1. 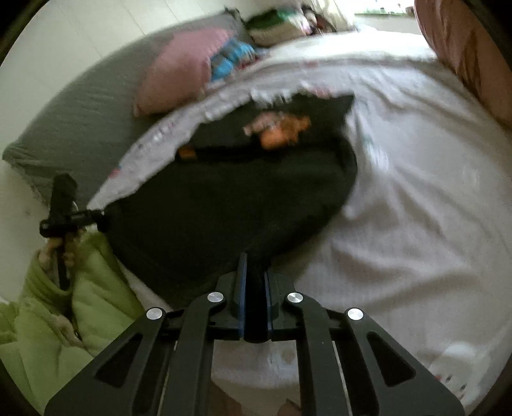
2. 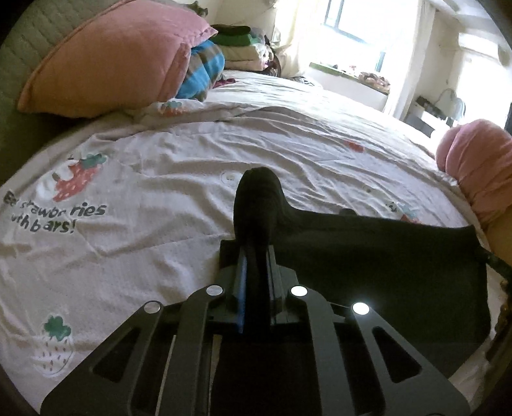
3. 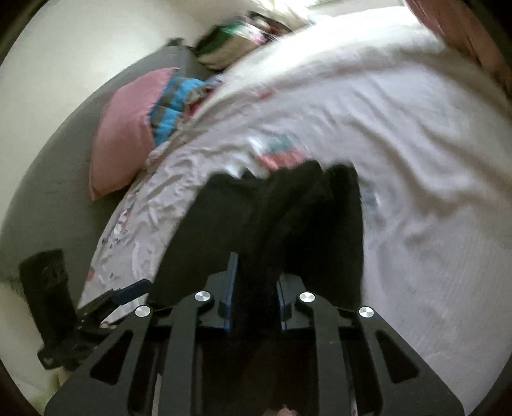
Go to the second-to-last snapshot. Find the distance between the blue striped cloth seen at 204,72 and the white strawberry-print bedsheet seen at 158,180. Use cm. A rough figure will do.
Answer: 42 cm or so.
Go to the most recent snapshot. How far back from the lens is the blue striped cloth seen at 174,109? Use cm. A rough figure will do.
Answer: Approximately 70 cm.
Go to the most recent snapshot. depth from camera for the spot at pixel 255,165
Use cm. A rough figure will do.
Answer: Estimated at 28 cm.
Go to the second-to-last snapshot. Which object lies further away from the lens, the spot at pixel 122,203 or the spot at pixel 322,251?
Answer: I think the spot at pixel 122,203.
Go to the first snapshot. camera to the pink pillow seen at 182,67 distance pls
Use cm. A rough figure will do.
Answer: Estimated at 69 cm.
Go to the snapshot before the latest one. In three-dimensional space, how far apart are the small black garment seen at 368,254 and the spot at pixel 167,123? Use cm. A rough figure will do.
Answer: approx 41 cm
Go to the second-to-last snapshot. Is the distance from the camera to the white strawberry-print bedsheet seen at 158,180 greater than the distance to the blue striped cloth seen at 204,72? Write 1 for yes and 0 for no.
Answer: 0
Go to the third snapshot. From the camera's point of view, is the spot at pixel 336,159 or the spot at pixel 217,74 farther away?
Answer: The spot at pixel 217,74 is the farther one.
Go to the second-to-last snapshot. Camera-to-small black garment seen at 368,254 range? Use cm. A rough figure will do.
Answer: Its depth is about 17 cm.
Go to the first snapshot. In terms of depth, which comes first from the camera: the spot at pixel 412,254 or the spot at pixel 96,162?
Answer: The spot at pixel 412,254 is closer.
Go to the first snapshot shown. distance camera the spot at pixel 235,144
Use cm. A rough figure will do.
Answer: About 33 cm from the camera.
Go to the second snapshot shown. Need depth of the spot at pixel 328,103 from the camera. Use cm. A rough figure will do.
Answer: Roughly 92 cm.
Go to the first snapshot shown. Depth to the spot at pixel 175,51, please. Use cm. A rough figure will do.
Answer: Estimated at 74 cm.
